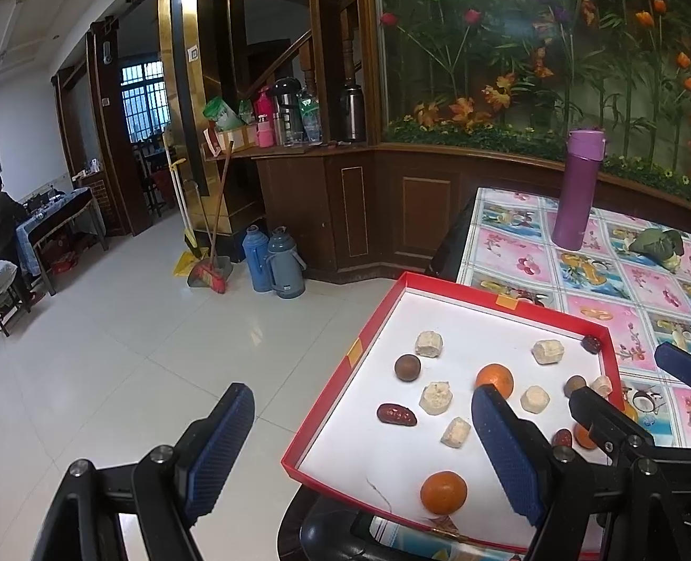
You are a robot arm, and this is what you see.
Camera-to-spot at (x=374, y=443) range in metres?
approx. 0.23 metres
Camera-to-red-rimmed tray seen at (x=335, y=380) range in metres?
approx. 0.26 metres
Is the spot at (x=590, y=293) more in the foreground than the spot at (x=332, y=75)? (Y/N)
Y
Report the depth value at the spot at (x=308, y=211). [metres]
approx. 1.64 metres
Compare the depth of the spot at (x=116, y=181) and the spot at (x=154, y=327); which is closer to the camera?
the spot at (x=154, y=327)
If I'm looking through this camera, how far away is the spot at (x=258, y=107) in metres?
approx. 1.70 metres
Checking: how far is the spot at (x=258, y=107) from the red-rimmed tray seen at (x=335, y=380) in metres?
approx. 1.90 metres
